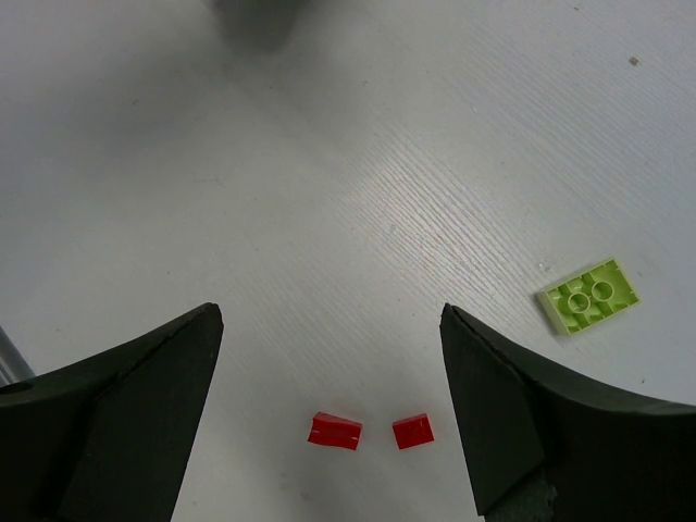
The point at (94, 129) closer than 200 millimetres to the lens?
nope
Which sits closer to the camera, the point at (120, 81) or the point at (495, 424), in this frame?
the point at (495, 424)
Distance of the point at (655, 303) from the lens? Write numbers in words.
two hundred seventy-four millimetres
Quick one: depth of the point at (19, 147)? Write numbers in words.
three hundred fifty-seven millimetres
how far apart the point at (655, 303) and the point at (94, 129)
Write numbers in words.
four hundred thirty-nine millimetres
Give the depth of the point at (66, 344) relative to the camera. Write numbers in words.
three hundred thirty-one millimetres
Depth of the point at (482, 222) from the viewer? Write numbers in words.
two hundred ninety-six millimetres
